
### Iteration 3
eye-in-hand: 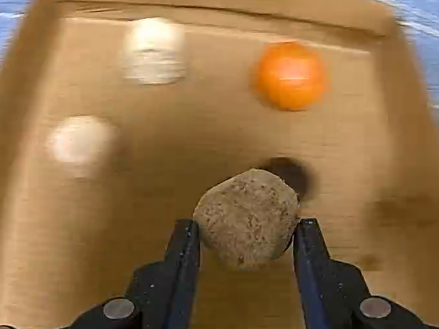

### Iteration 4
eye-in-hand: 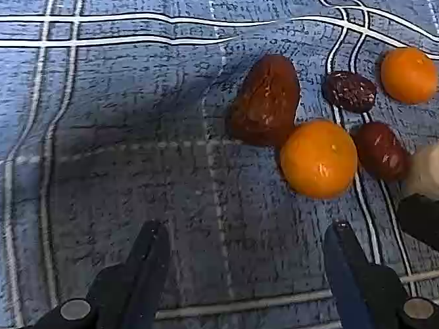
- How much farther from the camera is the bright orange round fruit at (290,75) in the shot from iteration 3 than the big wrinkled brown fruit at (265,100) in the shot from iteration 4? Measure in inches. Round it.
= 1
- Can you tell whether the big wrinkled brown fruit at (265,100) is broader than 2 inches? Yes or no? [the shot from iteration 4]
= No
